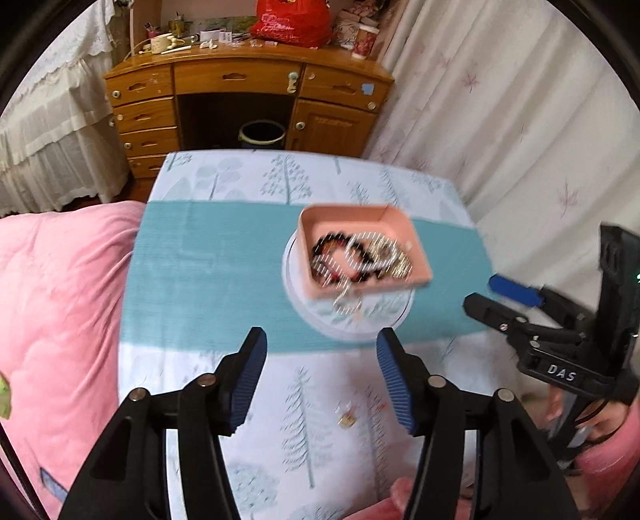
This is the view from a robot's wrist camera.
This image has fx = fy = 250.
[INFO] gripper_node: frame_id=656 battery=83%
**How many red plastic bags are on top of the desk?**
One

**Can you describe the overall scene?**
A table with a tree-patterned cloth holds a shallow container of beaded jewelry, with black gripper jaws in the foreground and another gripper held at the right. Behind it are a wooden desk with a red bag on top and a pale curtain. Puffy pink bedding or a cushion lies to the left.

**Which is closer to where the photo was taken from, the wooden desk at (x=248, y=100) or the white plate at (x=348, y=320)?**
The white plate

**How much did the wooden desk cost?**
Can't tell from the photo.

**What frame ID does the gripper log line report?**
The log line reports frame ID 656.

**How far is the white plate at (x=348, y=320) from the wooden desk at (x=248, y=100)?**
128.4 cm

